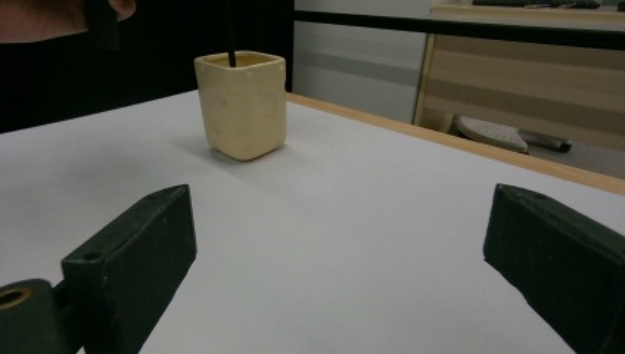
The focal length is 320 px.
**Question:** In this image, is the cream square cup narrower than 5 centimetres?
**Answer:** no

